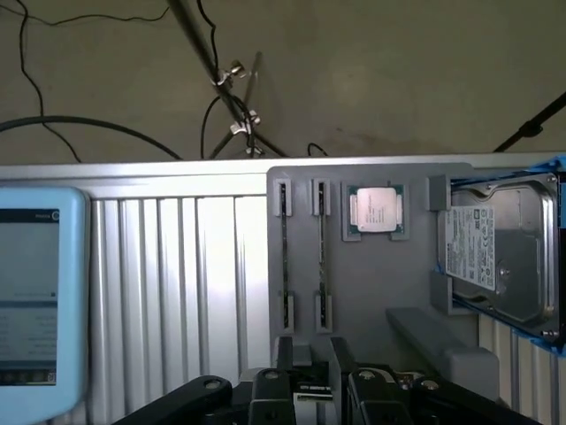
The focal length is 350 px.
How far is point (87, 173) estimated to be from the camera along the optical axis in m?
0.352

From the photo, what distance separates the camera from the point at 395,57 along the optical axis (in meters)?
1.225

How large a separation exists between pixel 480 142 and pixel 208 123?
961 mm

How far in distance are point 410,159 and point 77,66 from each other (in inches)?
51.46

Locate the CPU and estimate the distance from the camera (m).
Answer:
(373, 210), 0.332 m

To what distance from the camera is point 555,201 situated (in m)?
0.197

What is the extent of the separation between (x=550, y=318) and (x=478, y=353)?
4.5 cm

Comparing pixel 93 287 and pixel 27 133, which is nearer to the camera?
pixel 93 287

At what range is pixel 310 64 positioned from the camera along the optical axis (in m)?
1.221

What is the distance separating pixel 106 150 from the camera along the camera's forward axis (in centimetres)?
121.5

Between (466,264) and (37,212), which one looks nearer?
(466,264)

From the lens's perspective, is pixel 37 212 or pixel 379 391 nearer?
pixel 379 391

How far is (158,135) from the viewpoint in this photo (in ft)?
3.983

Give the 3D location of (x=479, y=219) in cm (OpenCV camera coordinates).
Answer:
(15.2, 0.2, 26.5)

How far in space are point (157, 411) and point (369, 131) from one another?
4.064 feet

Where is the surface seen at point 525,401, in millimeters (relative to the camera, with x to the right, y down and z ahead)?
(250, 190, 354)

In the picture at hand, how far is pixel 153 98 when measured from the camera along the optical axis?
121.6 centimetres

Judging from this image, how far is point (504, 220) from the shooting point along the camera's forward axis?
0.236 m
